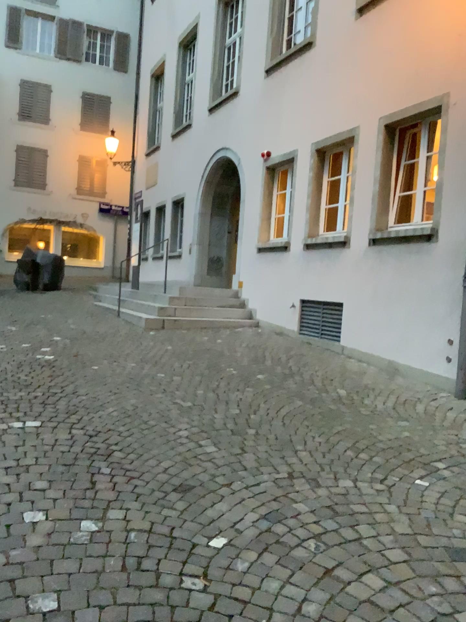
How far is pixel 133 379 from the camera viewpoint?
489cm

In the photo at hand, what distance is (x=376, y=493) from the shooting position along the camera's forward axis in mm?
2953

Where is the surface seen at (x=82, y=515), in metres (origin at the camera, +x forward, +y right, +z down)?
(2.48, -0.72, 1.01)

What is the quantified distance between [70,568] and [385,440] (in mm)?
2494

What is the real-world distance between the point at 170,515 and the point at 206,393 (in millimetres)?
2092

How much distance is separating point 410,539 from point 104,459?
1.76m

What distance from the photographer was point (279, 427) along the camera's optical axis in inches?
155

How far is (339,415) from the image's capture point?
169 inches

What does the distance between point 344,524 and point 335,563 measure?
0.34 m

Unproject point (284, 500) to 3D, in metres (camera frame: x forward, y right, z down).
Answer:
(2.80, 0.28, 1.06)

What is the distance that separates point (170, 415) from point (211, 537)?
1688 millimetres

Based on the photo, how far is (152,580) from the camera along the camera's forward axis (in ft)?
6.74

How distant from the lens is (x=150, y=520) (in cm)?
250

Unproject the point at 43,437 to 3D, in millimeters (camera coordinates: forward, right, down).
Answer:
(3365, -1226, 866)

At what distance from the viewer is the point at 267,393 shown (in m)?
4.75

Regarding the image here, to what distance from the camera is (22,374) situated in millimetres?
4730

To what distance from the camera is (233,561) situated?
2.23 meters
